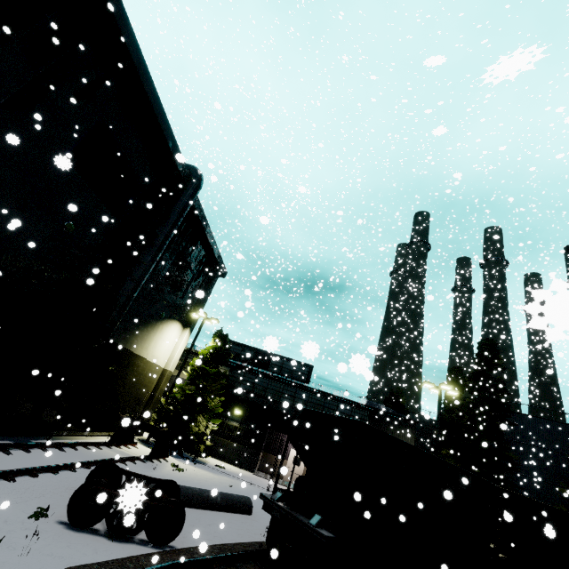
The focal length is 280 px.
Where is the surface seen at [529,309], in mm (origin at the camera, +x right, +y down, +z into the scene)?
(509, 53, 591)

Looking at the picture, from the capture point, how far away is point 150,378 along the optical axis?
72.5ft

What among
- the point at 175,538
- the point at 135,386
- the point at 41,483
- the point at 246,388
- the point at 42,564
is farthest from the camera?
the point at 246,388

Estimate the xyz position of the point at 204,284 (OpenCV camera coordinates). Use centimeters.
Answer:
(-765, 4, 2705)

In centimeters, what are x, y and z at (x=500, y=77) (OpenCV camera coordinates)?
(68, -65, 89)

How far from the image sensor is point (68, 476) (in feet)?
31.4

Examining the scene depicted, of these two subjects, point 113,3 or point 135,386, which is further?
point 135,386

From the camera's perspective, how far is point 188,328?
25219mm

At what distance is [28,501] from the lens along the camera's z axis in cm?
737

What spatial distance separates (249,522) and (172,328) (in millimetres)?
15336

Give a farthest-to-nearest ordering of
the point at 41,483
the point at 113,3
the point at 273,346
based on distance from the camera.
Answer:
the point at 113,3
the point at 41,483
the point at 273,346

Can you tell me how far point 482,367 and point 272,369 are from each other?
76.5 ft

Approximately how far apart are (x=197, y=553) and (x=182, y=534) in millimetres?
1228

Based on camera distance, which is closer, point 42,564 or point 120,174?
point 42,564

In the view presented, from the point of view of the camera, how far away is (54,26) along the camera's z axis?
7637 millimetres

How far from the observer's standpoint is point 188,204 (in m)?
17.4

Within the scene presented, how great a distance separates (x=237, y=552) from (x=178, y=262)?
17.9m

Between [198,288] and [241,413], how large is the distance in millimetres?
11817

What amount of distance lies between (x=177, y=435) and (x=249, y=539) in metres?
12.3

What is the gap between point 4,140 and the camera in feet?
31.0

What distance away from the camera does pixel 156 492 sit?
438cm

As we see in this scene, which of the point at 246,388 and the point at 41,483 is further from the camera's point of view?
the point at 246,388

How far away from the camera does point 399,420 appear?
2462 centimetres
